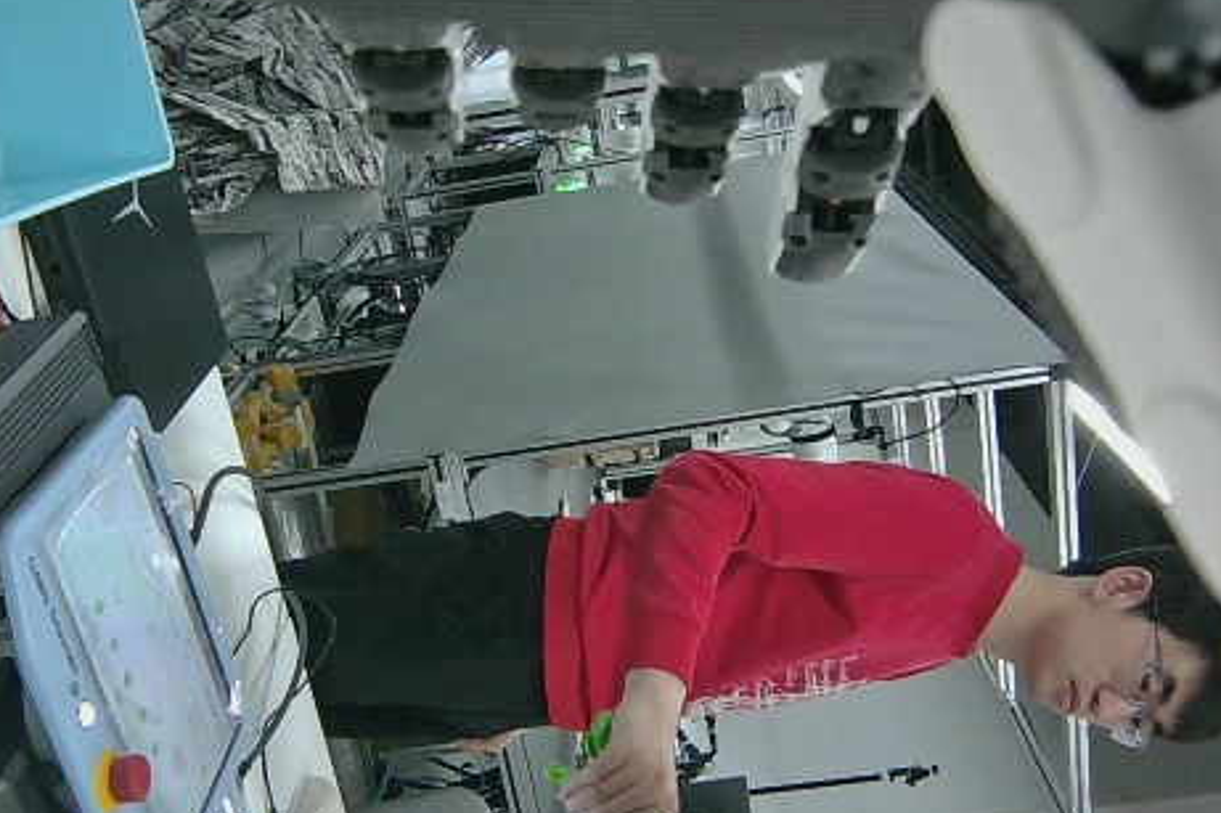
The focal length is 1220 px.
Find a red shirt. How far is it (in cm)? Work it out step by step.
Location: (772, 581)
Opposite edges: (546, 600), (1014, 544)
Span in the image = sqrt((1014 - 546)^2 + (600 - 544)^2) = 471 px
Actual span ≈ 61.0 cm
Distance = focal length * actual span / span in the image = 1220 * 61.0 / 471 = 158.0 cm
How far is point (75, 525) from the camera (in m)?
0.754
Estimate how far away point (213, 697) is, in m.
0.916
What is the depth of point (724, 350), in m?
2.655
